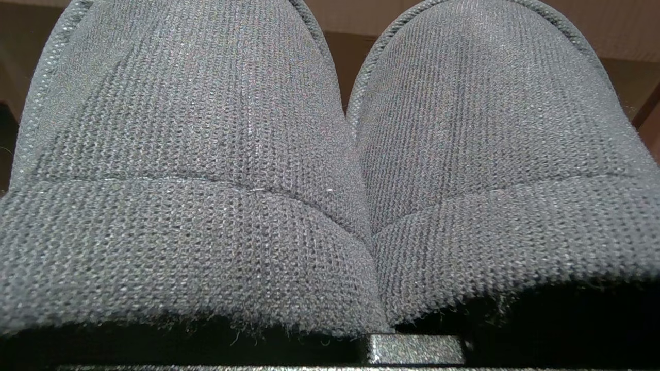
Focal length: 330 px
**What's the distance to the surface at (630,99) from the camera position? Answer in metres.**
Estimated at 0.575 metres.

